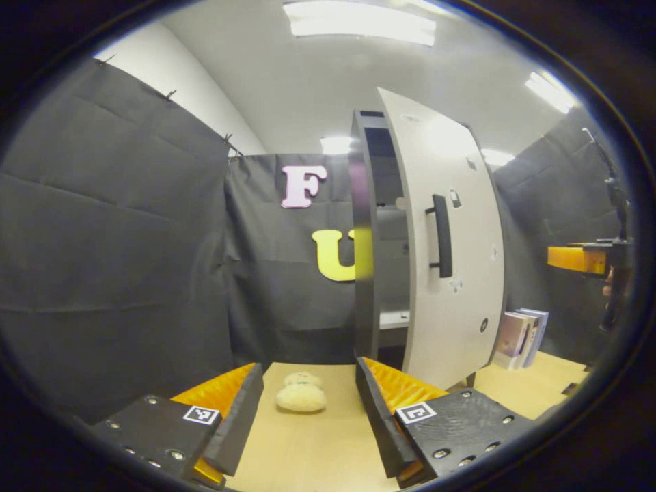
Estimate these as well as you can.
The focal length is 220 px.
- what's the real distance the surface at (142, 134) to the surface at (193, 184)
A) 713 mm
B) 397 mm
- B
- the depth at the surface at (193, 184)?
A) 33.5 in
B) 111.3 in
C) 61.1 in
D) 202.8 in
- A
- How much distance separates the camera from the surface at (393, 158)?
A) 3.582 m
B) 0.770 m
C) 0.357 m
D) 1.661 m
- B
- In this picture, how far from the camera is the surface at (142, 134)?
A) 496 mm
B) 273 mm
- A
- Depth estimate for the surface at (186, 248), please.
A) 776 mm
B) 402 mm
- A
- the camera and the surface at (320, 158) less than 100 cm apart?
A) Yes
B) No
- B
